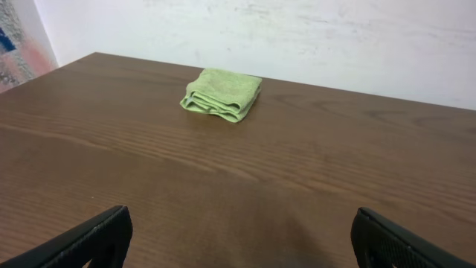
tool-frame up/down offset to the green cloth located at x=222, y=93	down 6.0 cm
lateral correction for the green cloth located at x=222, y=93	left
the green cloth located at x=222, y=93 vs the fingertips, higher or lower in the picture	higher
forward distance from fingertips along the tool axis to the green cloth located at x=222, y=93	37.3 cm
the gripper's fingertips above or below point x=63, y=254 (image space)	above
